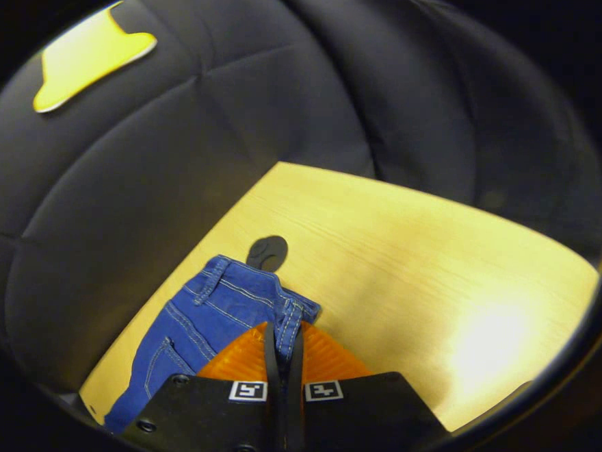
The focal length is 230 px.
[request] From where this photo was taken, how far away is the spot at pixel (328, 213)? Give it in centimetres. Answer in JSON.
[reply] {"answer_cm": 24}
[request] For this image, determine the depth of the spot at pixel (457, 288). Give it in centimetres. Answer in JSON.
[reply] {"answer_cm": 13}
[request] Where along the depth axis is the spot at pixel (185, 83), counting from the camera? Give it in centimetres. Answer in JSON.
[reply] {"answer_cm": 19}
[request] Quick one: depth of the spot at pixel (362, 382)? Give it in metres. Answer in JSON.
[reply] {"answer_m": 0.06}
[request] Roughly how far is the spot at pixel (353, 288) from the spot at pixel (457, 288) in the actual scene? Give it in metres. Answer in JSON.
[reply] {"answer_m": 0.09}
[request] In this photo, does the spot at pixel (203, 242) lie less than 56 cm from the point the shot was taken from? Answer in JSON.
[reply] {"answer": true}
